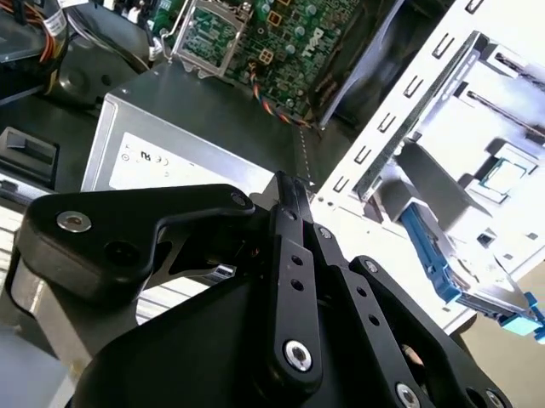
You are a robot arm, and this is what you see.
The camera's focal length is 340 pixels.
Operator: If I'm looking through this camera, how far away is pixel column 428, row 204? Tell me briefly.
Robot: It's 29.8 centimetres away.
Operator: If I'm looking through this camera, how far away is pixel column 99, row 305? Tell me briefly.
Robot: It's 6.7 centimetres away.
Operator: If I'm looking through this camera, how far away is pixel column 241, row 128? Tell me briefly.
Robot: It's 25.2 centimetres away.
